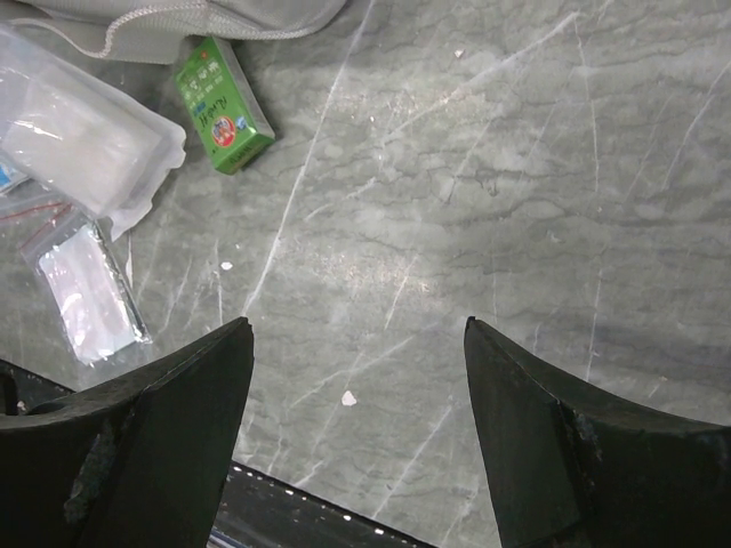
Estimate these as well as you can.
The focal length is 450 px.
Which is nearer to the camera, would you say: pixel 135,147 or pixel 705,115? pixel 705,115
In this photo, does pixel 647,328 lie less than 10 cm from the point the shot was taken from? no
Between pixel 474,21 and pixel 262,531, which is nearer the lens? pixel 474,21
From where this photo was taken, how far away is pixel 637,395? 18.8 cm
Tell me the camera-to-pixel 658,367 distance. 18.3 cm
